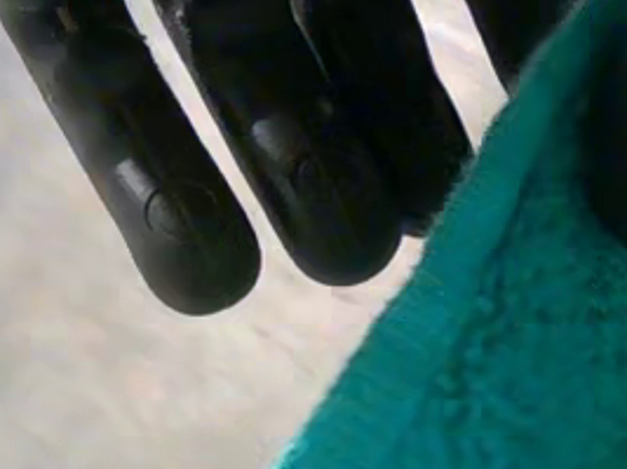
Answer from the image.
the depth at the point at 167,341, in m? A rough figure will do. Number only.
0.77

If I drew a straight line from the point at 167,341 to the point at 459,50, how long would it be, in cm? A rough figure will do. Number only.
35

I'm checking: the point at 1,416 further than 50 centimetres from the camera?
yes

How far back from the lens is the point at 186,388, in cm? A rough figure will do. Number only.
74

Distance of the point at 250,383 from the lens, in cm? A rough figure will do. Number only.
72

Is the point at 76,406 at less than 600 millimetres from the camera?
no

